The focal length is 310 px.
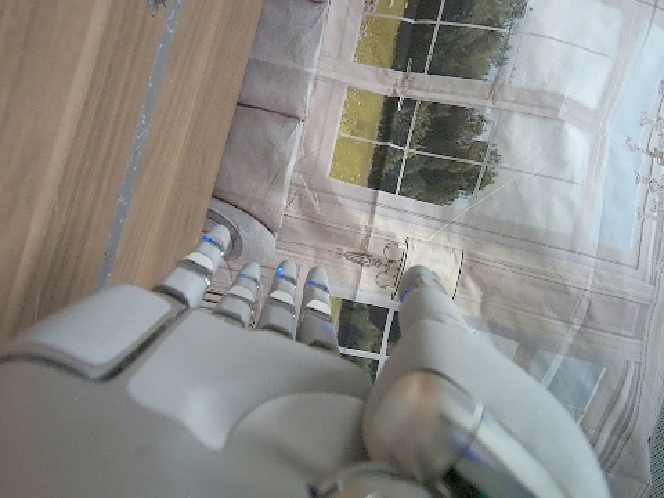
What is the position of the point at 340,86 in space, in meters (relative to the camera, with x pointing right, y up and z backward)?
(0.012, 0.263, -0.556)

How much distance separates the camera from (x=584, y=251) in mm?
577

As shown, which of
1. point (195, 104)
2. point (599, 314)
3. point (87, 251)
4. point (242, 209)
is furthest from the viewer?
point (599, 314)

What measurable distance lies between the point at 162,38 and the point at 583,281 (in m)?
0.689

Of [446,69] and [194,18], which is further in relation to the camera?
[446,69]

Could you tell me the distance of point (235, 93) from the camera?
0.507 meters

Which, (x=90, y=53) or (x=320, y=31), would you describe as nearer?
(x=90, y=53)

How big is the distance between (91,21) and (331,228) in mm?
424

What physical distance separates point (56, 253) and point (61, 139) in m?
0.068

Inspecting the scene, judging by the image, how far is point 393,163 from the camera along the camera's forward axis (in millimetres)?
567

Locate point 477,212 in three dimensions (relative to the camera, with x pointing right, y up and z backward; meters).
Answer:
(0.249, 0.058, -0.575)

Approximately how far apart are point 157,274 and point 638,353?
31.41 inches

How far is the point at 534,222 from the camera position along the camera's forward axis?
1.859 feet

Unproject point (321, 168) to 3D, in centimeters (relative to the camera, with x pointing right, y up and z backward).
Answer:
(-2.2, 13.2, -55.1)

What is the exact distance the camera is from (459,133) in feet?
1.838

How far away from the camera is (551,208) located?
563mm

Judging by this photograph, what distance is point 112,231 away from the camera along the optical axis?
0.241 meters

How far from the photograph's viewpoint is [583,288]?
0.581 m

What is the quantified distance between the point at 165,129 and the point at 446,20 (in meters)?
0.495

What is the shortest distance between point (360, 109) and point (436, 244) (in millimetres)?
259

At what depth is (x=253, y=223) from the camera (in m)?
0.537

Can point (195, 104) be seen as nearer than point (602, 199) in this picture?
Yes

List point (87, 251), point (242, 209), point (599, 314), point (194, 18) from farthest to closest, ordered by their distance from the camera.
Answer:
point (599, 314)
point (242, 209)
point (194, 18)
point (87, 251)
